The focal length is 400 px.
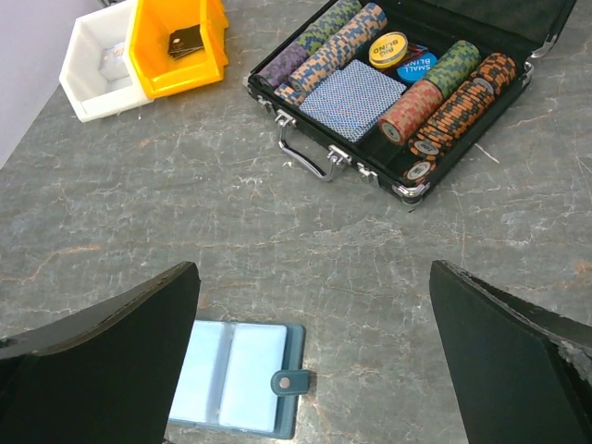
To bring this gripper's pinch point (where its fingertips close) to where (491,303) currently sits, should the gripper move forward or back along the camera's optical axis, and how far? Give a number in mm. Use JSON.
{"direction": "back", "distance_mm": 52}

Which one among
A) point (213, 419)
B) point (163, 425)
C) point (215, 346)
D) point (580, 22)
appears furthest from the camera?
point (580, 22)

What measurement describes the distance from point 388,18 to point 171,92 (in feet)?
1.07

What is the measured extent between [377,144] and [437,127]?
0.224 ft

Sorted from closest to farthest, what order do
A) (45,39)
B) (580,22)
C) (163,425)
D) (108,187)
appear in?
(163,425) < (580,22) < (108,187) < (45,39)

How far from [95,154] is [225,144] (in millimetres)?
225

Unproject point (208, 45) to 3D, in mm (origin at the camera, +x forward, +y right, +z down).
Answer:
(558, -120, -244)

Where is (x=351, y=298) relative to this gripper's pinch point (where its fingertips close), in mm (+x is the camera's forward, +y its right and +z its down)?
(254, 50, 60)

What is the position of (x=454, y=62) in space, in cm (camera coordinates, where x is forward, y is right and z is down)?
(43.8, 17.8, -17.9)

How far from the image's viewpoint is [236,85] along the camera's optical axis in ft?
1.96

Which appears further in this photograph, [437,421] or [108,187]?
[108,187]

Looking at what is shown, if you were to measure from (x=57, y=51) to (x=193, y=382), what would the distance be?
28.89 inches

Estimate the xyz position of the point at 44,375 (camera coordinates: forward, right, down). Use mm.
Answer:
(68, -42, 25)

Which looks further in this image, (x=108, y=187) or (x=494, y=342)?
(x=108, y=187)

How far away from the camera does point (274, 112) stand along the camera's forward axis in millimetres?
522

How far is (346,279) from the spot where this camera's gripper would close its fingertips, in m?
0.27

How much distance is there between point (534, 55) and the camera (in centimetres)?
41.4

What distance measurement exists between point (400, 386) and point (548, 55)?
16.30 inches

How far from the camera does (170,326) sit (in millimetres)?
123

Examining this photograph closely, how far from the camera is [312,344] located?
39.6cm

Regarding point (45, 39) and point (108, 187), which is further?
point (45, 39)

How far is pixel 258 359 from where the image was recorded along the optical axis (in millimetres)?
394

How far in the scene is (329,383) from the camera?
375 mm

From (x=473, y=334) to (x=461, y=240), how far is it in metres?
0.31

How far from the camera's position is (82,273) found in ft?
1.74

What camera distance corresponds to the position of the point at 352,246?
0.43 m

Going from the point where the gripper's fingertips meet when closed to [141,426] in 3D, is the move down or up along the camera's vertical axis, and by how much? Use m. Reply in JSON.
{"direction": "down", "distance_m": 0.034}
